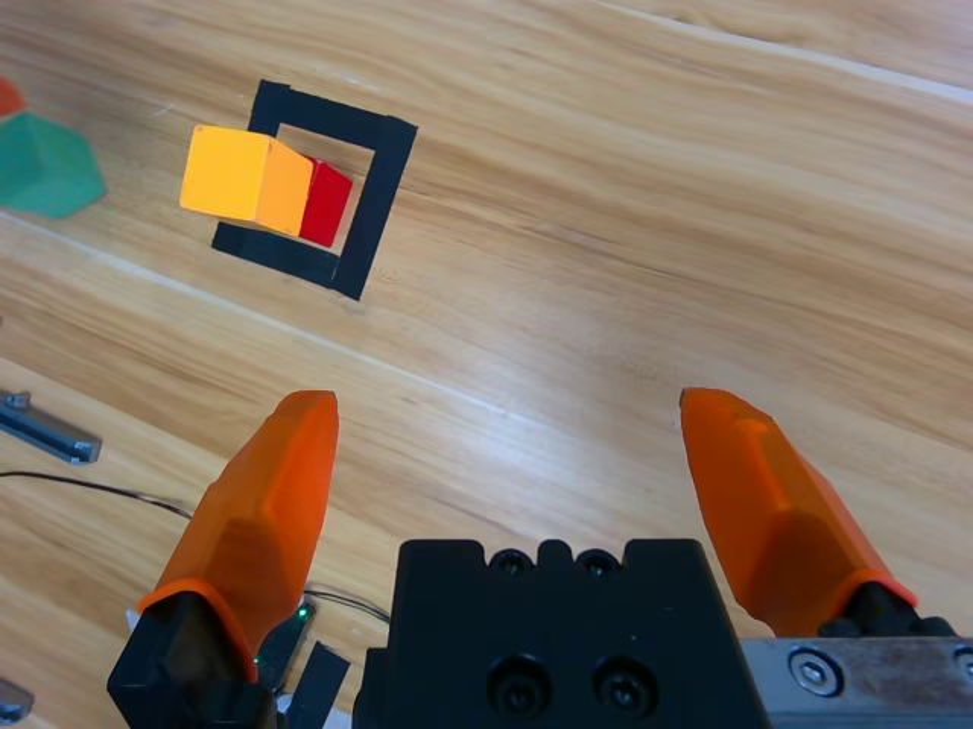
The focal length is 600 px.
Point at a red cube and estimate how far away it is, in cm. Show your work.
Pixel: (329, 193)
Edge pixels: (320, 243), (332, 169)
Size in the image = √((332 - 320)² + (243 - 169)²) = 75 px
Real size ≈ 3.9 cm
Depth = focal length × real size / size in the image = 600 × 3.9 / 75 = 31.2 cm
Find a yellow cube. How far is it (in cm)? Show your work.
Pixel: (245, 178)
Edge pixels: (236, 222), (258, 134)
Size in the image = √((258 - 236)² + (222 - 134)²) = 91 px
Real size ≈ 4.0 cm
Depth = focal length × real size / size in the image = 600 × 4.0 / 91 = 26.4 cm
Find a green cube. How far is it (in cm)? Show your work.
Pixel: (49, 167)
Edge pixels: (53, 122), (53, 217)
Size in the image = 217 - 122 = 95 px
Real size ≈ 5.6 cm
Depth = focal length × real size / size in the image = 600 × 5.6 / 95 = 35.4 cm
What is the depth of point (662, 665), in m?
0.07
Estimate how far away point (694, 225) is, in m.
0.30
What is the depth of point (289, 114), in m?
0.34
